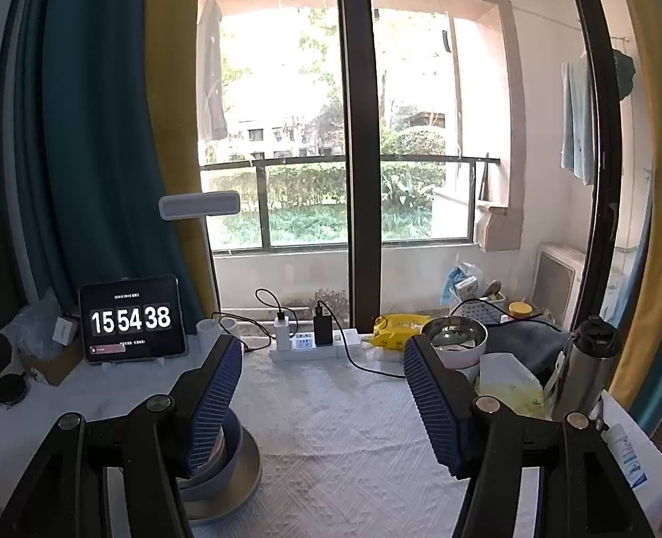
Can you tell how far the spot at (318, 534) is from the camera, in feet? Number only.
1.0

From this vantage point, how far off is the spot at (568, 191), in feet? Number only.
6.7

Where along the depth axis is the spot at (556, 213), counting from the camera, in feet? Number only.
6.9

Checking: how far is the spot at (235, 238) from my camera right now, in feet? Number only.
7.3

